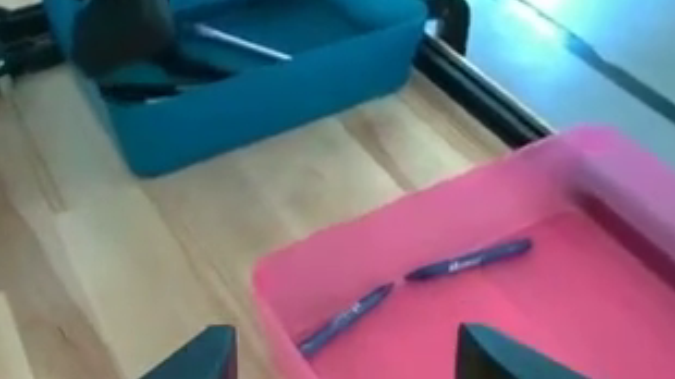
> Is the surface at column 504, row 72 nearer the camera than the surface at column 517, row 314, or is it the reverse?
the surface at column 517, row 314
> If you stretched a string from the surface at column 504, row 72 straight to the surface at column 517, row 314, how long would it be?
191.1cm
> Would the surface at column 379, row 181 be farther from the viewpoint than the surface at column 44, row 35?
no
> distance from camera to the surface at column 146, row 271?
44.0cm
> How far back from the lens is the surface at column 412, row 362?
40.3cm
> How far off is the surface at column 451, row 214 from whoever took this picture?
43.2cm
